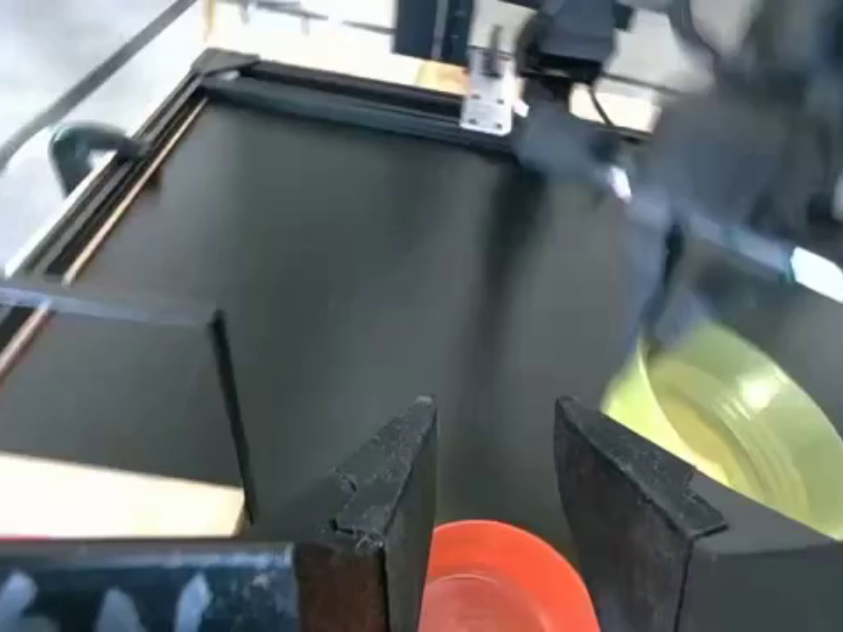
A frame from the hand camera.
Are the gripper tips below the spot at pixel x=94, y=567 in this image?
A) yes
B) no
B
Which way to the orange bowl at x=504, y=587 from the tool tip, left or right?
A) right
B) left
A
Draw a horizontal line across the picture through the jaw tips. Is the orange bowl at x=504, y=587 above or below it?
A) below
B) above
A
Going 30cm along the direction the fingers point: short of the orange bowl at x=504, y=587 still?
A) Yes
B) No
B
